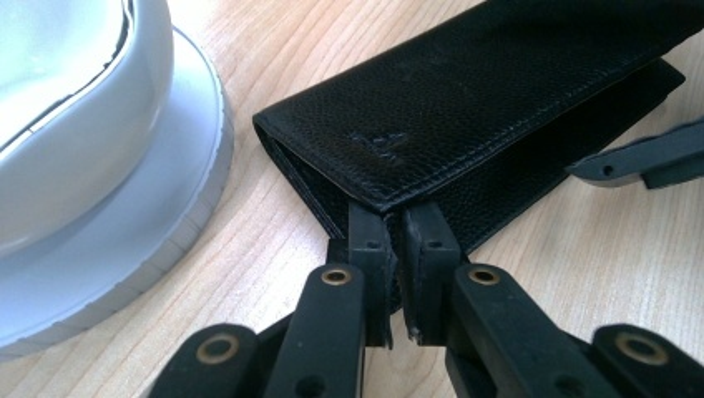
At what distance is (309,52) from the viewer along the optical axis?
188 millimetres

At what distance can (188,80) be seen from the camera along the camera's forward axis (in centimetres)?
15.9

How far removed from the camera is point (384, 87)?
12.9 cm

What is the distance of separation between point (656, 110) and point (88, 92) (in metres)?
0.236

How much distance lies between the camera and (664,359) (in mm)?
53

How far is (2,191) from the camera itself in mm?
77

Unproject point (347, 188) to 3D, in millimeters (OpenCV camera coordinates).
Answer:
(-1, -3, 93)

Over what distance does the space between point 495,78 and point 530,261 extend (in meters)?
0.073

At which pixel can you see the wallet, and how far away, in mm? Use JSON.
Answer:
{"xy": [464, 106], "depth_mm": 109}

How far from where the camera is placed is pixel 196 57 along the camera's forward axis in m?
0.165

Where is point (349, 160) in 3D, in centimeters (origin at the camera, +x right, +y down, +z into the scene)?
(-0.1, -1.1, 9.9)

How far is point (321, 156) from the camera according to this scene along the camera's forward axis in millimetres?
102

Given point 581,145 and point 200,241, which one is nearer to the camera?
point 200,241

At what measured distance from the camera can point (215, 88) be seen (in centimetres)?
15.7

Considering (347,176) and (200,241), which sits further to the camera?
(200,241)

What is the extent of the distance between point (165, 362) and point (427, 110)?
12.1 centimetres

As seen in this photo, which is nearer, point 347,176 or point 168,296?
point 347,176

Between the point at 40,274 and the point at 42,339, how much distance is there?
0.83 inches
